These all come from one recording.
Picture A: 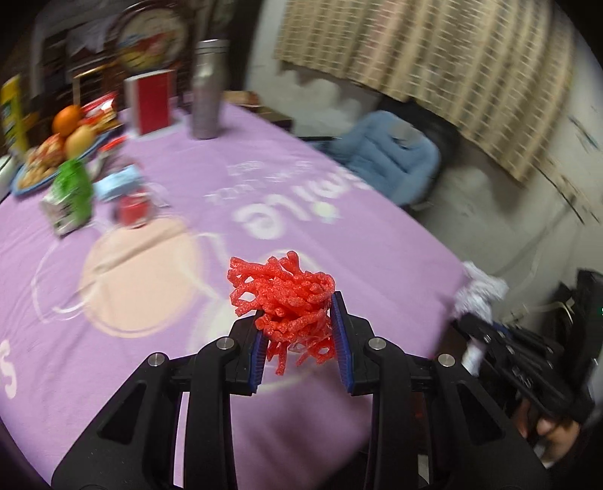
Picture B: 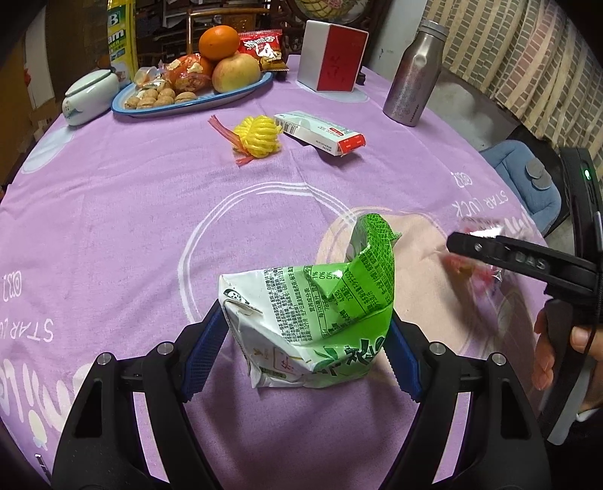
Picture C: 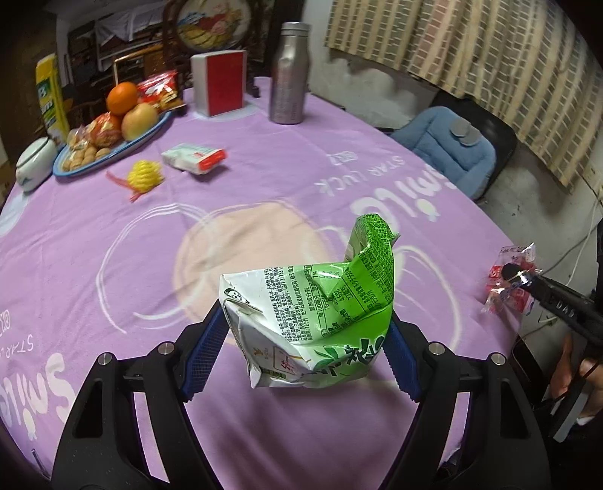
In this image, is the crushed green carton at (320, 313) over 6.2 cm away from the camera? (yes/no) yes
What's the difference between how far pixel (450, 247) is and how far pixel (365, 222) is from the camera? around 16.1 cm
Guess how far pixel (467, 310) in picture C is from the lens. around 20.3 cm
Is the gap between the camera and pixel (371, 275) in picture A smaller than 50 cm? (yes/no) yes
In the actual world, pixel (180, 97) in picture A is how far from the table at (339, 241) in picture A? around 60.7 cm
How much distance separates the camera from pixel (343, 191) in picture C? around 29.9 cm
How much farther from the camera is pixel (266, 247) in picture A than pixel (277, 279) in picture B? 16.2 cm
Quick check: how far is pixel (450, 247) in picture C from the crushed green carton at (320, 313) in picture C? around 25.1 cm
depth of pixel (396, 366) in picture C around 7.9 cm
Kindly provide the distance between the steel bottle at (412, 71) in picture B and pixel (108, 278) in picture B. around 47.6 cm
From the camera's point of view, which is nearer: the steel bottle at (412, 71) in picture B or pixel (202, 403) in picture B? pixel (202, 403) in picture B
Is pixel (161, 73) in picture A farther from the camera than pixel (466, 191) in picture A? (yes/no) no
